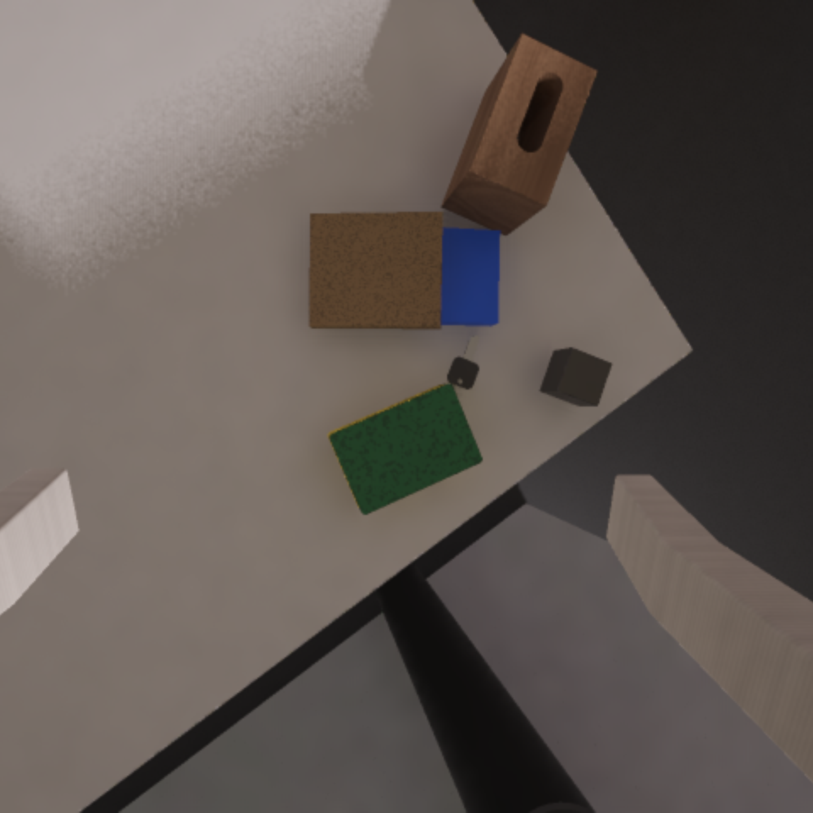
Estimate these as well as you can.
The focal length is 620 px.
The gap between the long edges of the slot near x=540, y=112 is 1.6cm.
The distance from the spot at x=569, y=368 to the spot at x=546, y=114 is 16.5cm.
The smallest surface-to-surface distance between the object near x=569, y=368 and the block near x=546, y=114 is 9.0cm.
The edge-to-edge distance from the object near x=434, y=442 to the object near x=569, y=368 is 6.5cm.
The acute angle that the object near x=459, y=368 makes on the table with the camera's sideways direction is 69 deg.
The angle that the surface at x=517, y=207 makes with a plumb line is 0 deg.
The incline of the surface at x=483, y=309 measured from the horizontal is 0 deg.
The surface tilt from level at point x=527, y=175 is 0 deg.
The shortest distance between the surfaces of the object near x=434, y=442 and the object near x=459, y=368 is 0.5cm.
